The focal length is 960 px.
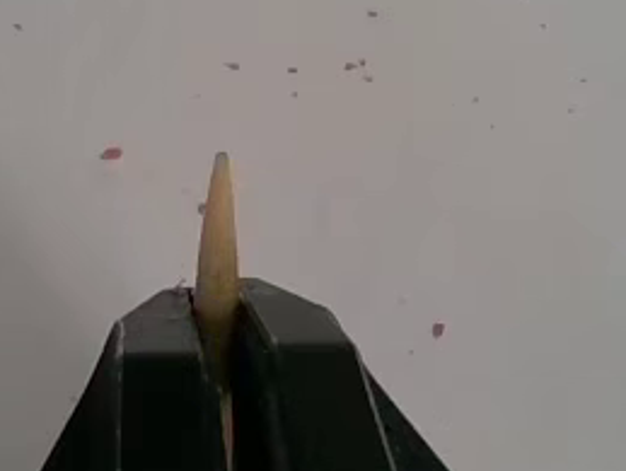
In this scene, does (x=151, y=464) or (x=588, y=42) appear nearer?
(x=151, y=464)

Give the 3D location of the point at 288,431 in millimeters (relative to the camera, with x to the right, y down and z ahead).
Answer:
(-2, 14, 70)

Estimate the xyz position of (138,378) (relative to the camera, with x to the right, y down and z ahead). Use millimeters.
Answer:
(-13, 11, 73)

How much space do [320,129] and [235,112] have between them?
0.019m

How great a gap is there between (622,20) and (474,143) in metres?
0.050

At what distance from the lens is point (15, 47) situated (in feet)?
0.710

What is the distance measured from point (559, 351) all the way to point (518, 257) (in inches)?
0.85

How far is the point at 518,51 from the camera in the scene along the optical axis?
233mm

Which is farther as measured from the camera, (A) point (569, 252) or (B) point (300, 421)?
(A) point (569, 252)

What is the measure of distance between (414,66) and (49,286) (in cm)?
9.8

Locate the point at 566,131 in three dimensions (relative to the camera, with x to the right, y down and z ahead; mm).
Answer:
(56, -23, 227)

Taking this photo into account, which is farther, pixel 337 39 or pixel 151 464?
pixel 337 39

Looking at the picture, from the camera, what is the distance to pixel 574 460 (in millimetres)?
202

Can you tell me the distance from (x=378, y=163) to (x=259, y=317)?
0.455 ft

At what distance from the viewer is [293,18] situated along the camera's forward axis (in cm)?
22.9

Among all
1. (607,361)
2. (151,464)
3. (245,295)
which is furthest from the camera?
(607,361)

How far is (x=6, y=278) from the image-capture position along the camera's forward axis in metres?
0.198

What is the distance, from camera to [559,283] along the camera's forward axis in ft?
0.702

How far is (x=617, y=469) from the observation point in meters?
0.202

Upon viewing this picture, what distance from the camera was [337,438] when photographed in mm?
70

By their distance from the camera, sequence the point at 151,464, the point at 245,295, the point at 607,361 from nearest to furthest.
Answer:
the point at 151,464 < the point at 245,295 < the point at 607,361

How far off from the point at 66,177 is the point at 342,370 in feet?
0.476

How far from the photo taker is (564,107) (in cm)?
22.9
